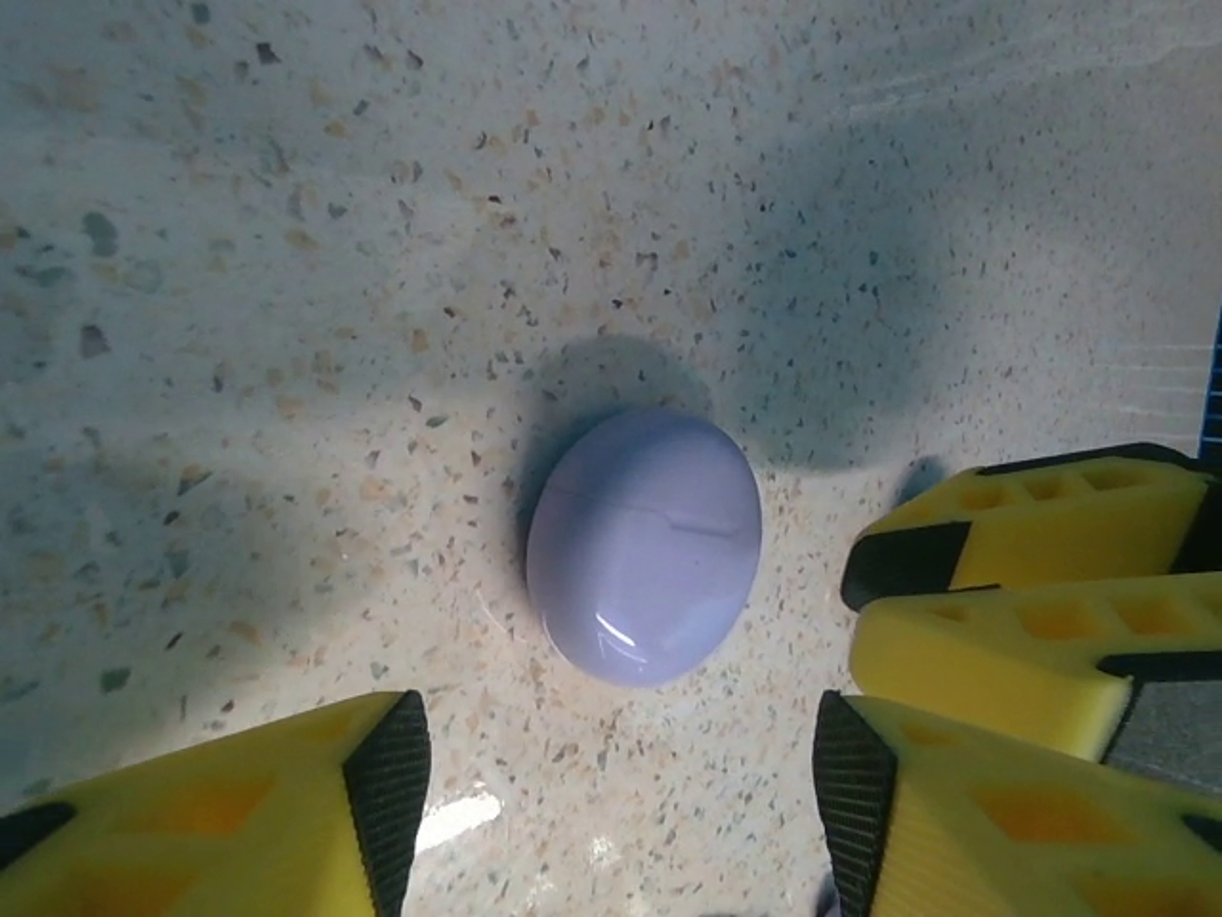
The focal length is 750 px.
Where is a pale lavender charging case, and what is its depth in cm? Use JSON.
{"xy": [642, 549], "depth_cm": 12.0}
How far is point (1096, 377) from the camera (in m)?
0.344
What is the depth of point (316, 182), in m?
0.097
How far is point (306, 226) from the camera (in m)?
0.097
